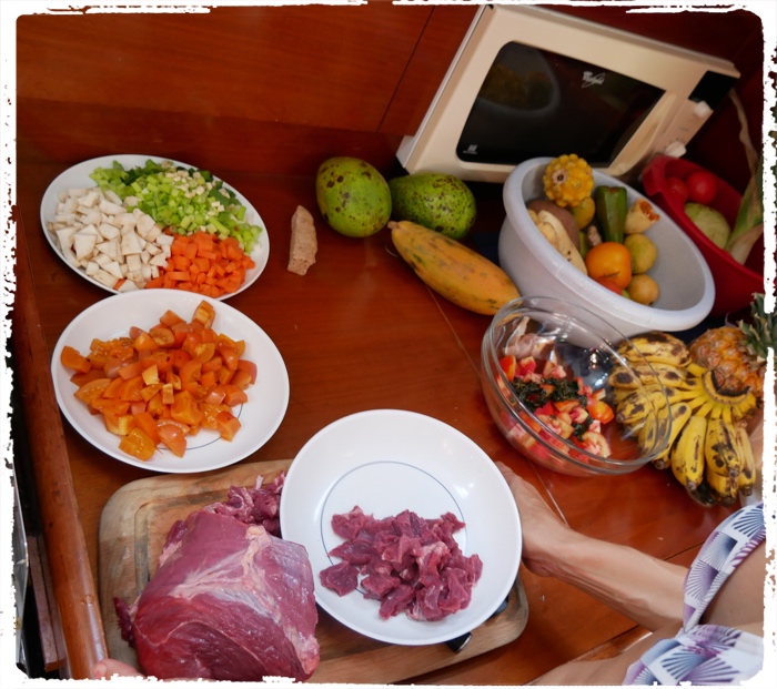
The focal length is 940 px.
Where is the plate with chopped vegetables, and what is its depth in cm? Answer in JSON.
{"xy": [169, 381], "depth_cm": 91.2}
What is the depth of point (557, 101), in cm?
118.7
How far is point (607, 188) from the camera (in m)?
1.243
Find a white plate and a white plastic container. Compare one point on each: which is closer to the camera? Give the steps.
White plate: at (392, 487), depth: about 95.2 cm
White plastic container: at (585, 291), depth: about 111.6 cm
Compare the depths: 95.2 < 111.6
Closer to the camera: white plate
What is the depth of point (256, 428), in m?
0.932
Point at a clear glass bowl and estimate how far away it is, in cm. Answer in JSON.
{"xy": [578, 362], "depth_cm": 114.2}
